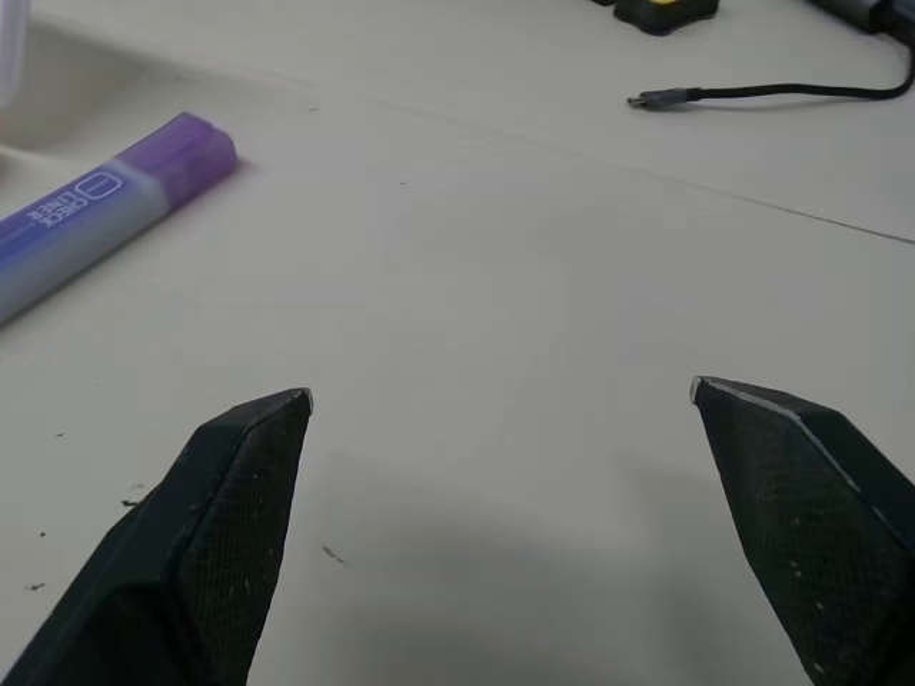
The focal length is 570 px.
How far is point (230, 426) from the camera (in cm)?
7.6
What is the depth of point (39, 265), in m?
0.175
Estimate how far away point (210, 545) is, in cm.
6.3
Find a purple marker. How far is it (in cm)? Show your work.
Location: (65, 232)
Endpoints: (80, 177), (122, 242)
Apparent size = √((122 - 80)² + (242 - 177)²) = 77 px
Actual size ≈ 2.5 cm
Depth = focal length · actual size / apparent size = 570 · 2.5 / 77 = 18.5 cm
